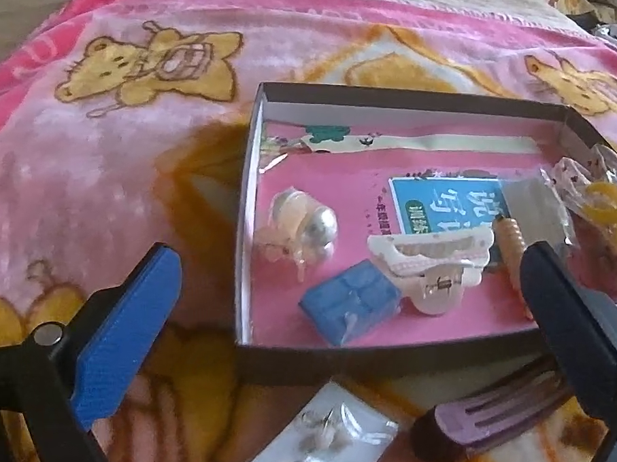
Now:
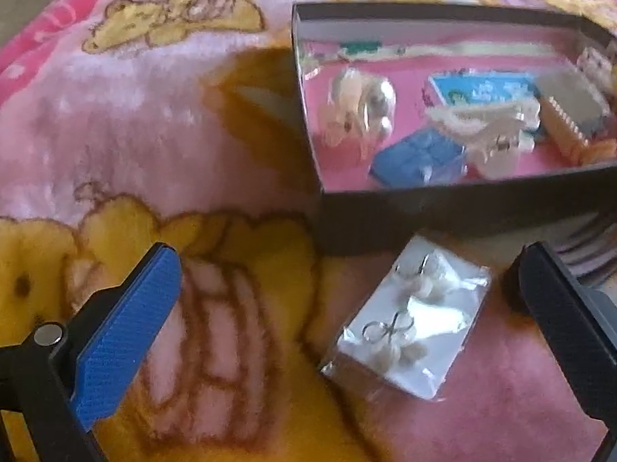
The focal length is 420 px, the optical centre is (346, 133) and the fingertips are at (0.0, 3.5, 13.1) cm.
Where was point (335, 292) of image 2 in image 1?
[247, 422]
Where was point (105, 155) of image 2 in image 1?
[58, 234]
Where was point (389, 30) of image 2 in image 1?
[360, 116]
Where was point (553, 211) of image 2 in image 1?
[486, 356]
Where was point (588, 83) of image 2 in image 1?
[559, 200]
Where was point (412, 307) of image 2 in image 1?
[307, 459]
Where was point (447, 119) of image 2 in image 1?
[388, 254]
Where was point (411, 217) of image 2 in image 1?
[331, 362]
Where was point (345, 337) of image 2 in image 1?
out of view
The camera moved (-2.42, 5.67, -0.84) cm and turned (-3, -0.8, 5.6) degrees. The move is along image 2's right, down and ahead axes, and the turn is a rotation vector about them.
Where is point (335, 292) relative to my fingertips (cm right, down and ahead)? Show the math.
Same point in image 1: (247, 422)
Lens distortion: too large to triangulate
Estimated depth: about 16.5 cm
Right of the camera: about -0.5 cm
Down from the camera: about 6.6 cm
Offset = (right, down, depth) - fingertips = (-0.5, 6.6, 16.5) - (0.0, 3.5, 13.1) = (-0.5, 3.1, 3.4) cm
Would closing now pinch that exact spot? no
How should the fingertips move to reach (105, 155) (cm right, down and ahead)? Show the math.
Same point in image 1: (58, 234)
Lens distortion: too large to triangulate
Estimated depth: about 22.3 cm
Right of the camera: about -14.5 cm
Down from the camera: about 1.3 cm
Offset = (right, down, depth) - fingertips = (-14.5, 1.3, 22.3) - (0.0, 3.5, 13.1) = (-14.5, -2.2, 9.2) cm
Would closing now pinch that exact spot? no
